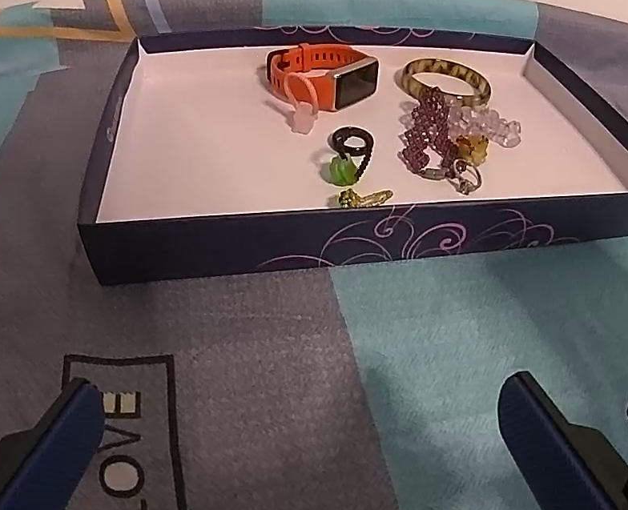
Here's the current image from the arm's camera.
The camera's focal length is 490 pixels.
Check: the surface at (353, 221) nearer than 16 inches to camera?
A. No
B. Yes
B.
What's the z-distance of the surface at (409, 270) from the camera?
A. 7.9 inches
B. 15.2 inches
A.
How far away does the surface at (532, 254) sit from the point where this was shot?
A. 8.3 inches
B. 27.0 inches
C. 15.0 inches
A.
